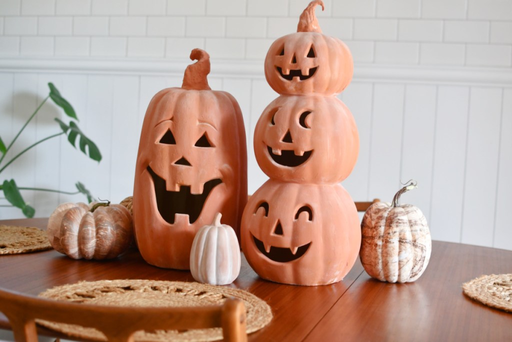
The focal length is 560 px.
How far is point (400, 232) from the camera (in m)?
1.121
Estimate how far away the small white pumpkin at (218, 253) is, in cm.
106.0
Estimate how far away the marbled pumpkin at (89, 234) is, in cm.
122.0
